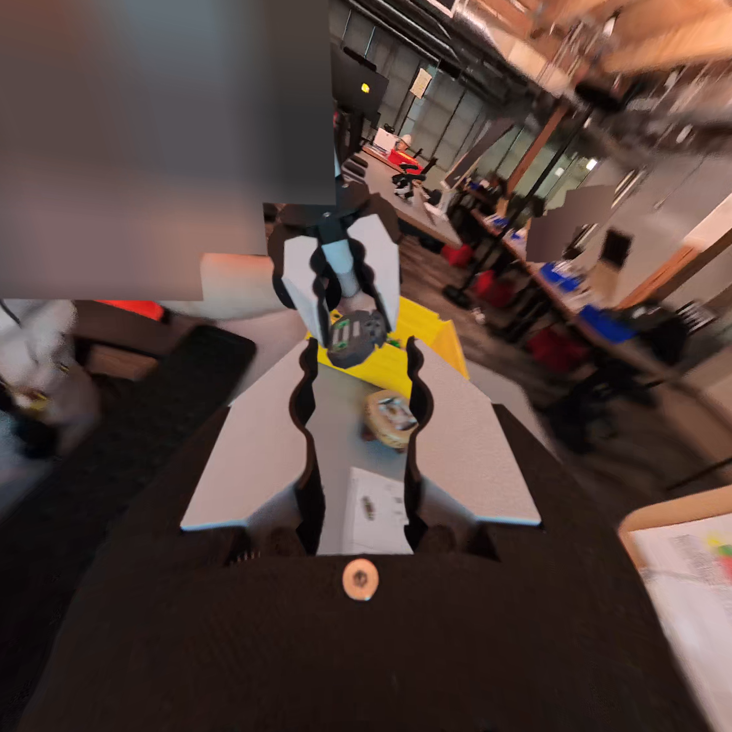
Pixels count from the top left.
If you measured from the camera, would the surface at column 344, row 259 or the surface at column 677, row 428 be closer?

The surface at column 344, row 259 is in front.

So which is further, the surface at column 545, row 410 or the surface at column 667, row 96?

the surface at column 667, row 96

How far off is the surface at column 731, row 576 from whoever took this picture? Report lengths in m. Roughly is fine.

Roughly 0.31m from the viewpoint.

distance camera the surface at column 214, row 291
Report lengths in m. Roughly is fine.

Its depth is about 0.41m.

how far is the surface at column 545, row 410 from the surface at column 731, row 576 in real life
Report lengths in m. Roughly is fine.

Around 2.44m.

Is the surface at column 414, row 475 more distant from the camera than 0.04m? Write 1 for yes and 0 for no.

1

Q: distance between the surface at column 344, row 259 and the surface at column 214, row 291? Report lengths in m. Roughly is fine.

It comes to 0.25m.

